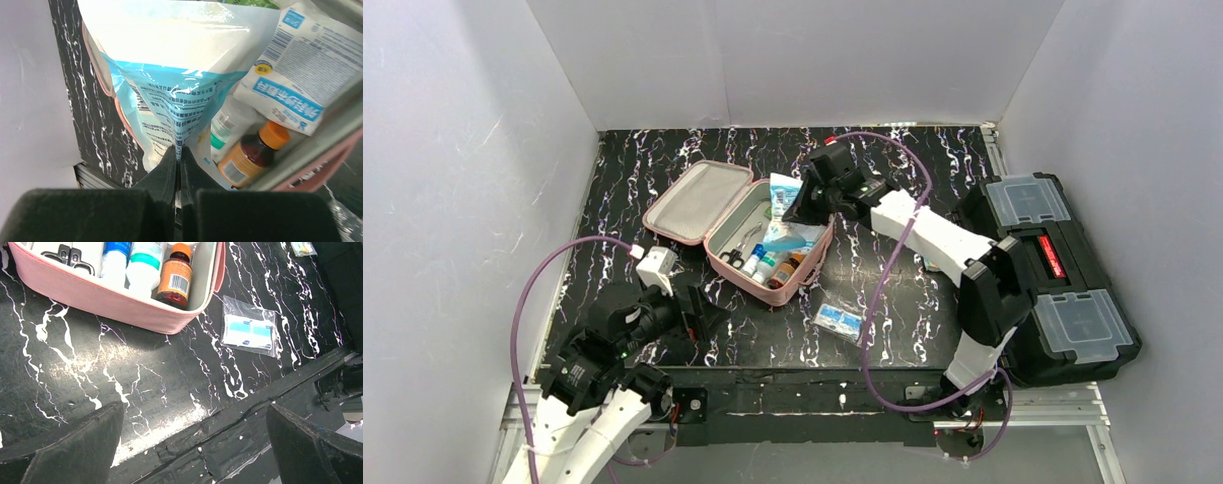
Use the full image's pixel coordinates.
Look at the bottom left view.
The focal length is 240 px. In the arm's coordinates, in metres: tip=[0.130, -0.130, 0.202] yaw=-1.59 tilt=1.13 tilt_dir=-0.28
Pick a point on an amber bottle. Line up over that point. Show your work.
Amber bottle: pixel (174, 275)
Spot straight below the gripper: (123, 415)
Error right in the picture ≈ 0.045 m
Error up in the picture ≈ 0.186 m
Picture right, in the arm's axes = (cos(yaw), sin(yaw)) = (cos(-1.59), sin(-1.59)) = (-0.019, -1.000)
Picture up, in the arm's axes = (-sin(yaw), cos(yaw)) = (1.000, -0.019)
Move = error right × picture right + error up × picture up = 0.045 × (-0.019, -1.000) + 0.186 × (1.000, -0.019) = (0.185, -0.049) m
New position = tip + move = (0.130, -0.130) + (0.185, -0.049) = (0.315, -0.179) m
Distance to move = √(0.185² + (-0.049)²) = 0.191 m
Already lined up (within 0.02 m)? 0.191 ≥ 0.02, so no
